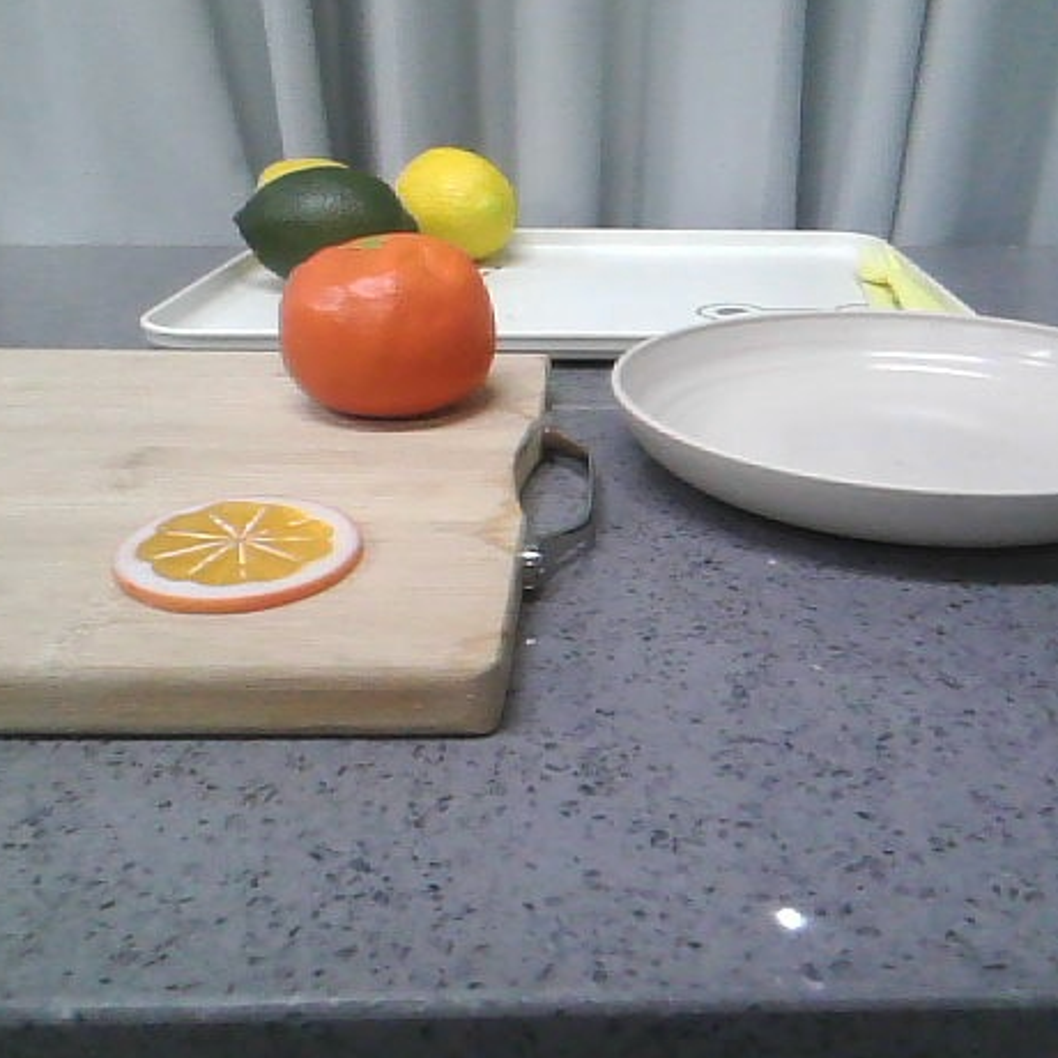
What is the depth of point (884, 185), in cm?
74.6
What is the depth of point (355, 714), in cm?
23.2
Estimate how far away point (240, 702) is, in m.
0.23
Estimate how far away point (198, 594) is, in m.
0.25
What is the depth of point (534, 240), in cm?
72.1
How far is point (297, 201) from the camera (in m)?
0.57
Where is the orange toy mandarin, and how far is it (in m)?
(378, 323), 0.343 m
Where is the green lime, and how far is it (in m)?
(293, 215), 0.575 m
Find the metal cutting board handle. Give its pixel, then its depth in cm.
(543, 442), 38.0 cm
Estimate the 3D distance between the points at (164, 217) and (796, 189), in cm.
42.7
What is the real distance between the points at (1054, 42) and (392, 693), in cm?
75.1
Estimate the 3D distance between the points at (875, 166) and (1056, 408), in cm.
37.8
